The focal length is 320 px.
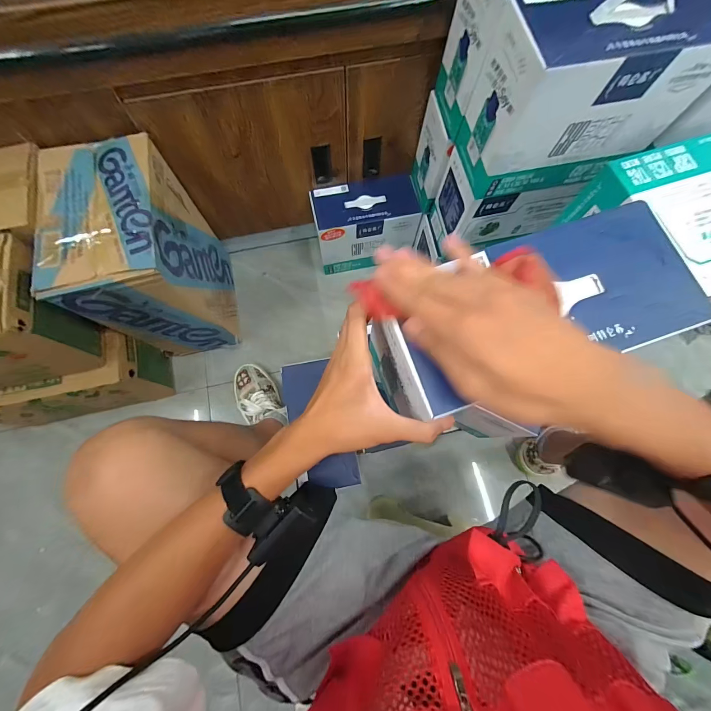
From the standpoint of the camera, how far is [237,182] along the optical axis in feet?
2.381

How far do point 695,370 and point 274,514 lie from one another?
3.960 feet

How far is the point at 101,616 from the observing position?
260 mm

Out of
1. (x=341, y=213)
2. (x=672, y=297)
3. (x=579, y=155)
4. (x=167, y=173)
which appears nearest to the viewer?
(x=672, y=297)

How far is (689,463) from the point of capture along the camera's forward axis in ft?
0.619

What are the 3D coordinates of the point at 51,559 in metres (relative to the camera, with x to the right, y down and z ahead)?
(-1.165, 0.780, 1.222)

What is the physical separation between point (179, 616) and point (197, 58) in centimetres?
75.1

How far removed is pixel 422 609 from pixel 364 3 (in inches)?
31.91

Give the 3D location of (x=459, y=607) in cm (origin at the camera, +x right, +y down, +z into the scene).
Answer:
(10.2, 24.7, 31.5)

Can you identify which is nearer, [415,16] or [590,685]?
[590,685]

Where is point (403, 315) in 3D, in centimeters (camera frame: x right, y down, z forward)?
(3.9, -3.3, 26.4)

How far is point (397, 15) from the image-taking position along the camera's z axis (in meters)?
0.508

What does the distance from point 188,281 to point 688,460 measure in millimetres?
735

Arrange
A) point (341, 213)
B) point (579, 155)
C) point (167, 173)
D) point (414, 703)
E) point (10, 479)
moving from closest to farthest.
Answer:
point (414, 703)
point (579, 155)
point (167, 173)
point (341, 213)
point (10, 479)

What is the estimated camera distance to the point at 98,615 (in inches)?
10.25

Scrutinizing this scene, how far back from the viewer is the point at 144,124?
57.1cm

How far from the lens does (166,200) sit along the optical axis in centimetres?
62.1

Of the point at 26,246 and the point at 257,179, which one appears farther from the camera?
the point at 257,179

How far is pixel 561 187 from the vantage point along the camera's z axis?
59.3 centimetres

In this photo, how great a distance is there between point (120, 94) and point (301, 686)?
881mm

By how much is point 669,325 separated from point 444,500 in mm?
646

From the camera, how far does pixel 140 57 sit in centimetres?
48.9

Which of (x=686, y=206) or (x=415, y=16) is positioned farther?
(x=415, y=16)
